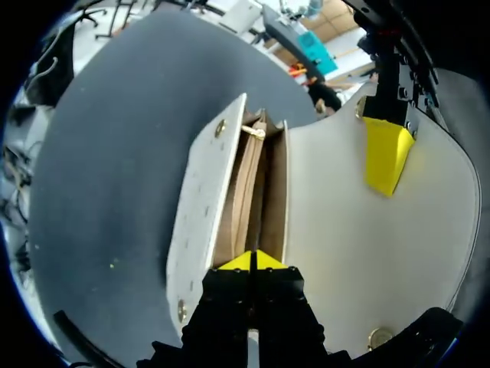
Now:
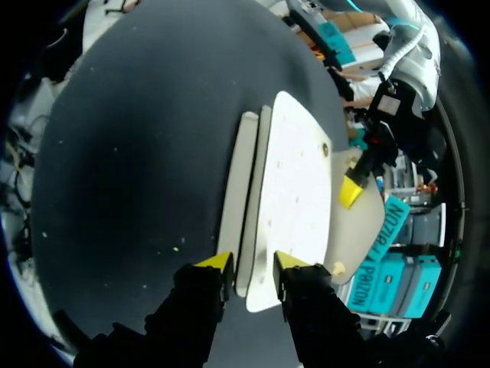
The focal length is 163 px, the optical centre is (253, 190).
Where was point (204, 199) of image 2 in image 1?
[129, 231]
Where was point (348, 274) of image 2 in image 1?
hidden
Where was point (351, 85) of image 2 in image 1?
[338, 94]
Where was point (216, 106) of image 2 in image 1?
[138, 152]
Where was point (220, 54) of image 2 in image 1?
[149, 99]
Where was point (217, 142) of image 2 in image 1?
[138, 185]
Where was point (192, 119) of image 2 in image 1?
[118, 168]
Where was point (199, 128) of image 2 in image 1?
[123, 175]
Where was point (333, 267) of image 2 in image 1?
hidden
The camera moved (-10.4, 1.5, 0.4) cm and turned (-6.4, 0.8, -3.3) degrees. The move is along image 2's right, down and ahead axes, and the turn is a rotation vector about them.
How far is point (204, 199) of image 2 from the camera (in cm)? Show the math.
In image 1: (129, 231)
Lens distortion: too large to triangulate
Estimated depth: about 14.1 cm
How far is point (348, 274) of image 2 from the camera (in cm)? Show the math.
In image 1: hidden, so can't triangulate
Estimated depth: about 15.9 cm
